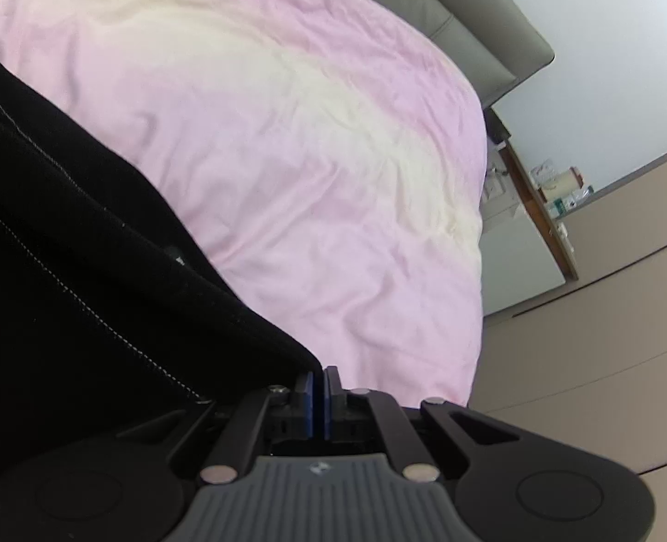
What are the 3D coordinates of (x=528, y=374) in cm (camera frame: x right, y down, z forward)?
(88.0, 45.1, 132.4)

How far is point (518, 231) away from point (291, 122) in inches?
40.00

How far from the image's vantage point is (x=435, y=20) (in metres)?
0.776

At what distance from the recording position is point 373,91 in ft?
1.651

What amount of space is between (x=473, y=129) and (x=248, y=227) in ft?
2.048

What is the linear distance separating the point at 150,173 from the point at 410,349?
264mm

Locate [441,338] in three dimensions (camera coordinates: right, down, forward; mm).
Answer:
(112, 68, 340)

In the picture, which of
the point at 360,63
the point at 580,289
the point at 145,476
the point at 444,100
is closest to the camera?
the point at 145,476

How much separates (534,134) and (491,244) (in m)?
0.558

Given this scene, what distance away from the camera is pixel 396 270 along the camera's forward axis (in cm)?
36.8

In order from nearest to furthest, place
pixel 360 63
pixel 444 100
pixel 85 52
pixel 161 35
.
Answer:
pixel 85 52, pixel 161 35, pixel 360 63, pixel 444 100

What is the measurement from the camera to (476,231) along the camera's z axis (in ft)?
1.907

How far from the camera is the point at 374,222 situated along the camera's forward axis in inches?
15.46

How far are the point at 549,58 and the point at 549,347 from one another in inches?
47.00

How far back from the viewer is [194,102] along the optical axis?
264 mm

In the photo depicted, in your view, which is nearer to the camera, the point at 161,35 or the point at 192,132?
the point at 192,132

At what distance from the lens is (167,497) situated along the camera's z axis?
4.4 cm

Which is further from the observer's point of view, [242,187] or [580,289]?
[580,289]

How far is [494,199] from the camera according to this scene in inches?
43.70

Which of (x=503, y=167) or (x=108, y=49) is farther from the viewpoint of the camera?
(x=503, y=167)

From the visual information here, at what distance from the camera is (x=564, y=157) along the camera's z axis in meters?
1.254

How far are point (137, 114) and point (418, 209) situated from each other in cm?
36.3

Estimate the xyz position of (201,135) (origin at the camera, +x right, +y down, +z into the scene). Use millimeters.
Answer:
(-106, -112, 252)
